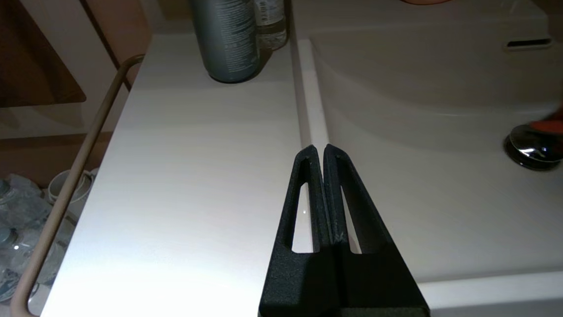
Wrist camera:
Prompt: distance from camera to point (301, 133), in meters?
Response: Depth: 0.350 m.

Prompt: As seen in the photo, which lies farther from the camera: point (238, 200) or point (78, 198)?
Response: Point (78, 198) is further away.

Prompt: Between point (206, 259) and point (486, 163), how much farther out is the latter, in meters?
Response: 0.113 m, approximately.

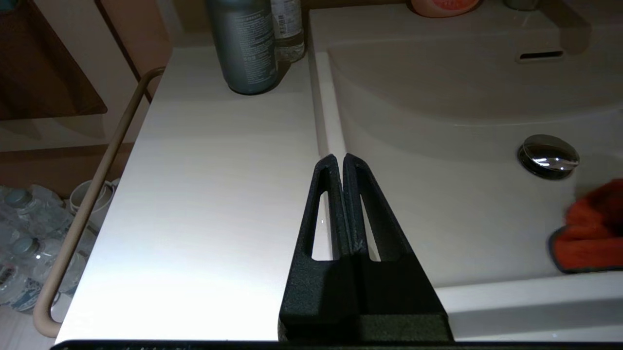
Prompt: distance from camera to the drain plug at (548, 155), in meters?
Response: Depth: 0.404 m.

Prompt: As seen in the photo, which lies farther from the camera: point (248, 172) or point (164, 105)?
Response: Point (164, 105) is further away.

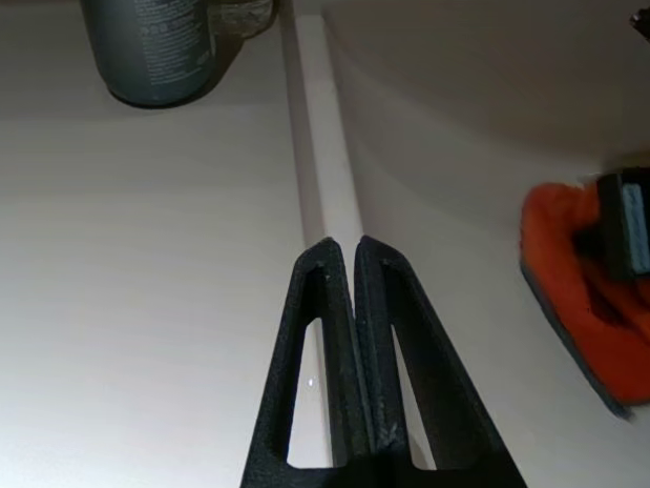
Prompt: distance from camera to the basin floor at (455, 114), in meters?
Response: Depth: 0.469 m.

Prompt: As seen in the photo, which lies farther from the camera: point (475, 67) or the towel at (613, 337)?
Response: Point (475, 67) is further away.

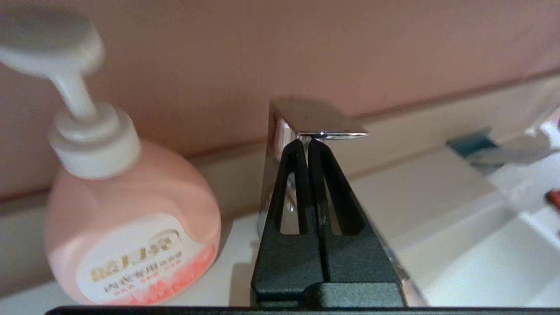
Prompt: distance from camera to point (305, 29), in meters?
Response: Depth: 0.215 m.

Prompt: As seen in the photo, which lies farther from the camera: the tap lever at (322, 125) or point (543, 97)?
Response: Point (543, 97) is further away.

